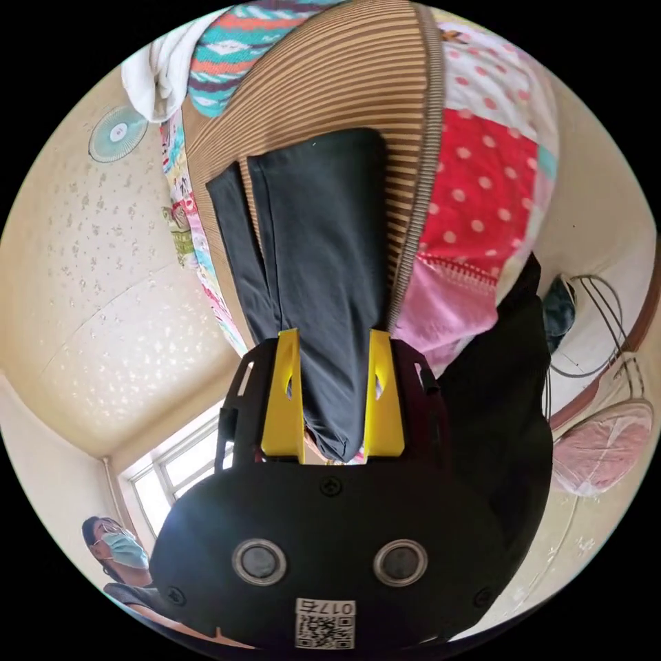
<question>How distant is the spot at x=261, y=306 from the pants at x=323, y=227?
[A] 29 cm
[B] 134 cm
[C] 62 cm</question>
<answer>A</answer>
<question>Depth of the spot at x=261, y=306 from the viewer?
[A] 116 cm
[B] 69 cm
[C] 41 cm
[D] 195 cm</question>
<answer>C</answer>
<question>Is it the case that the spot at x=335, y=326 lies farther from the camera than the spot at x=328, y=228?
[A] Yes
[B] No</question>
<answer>A</answer>
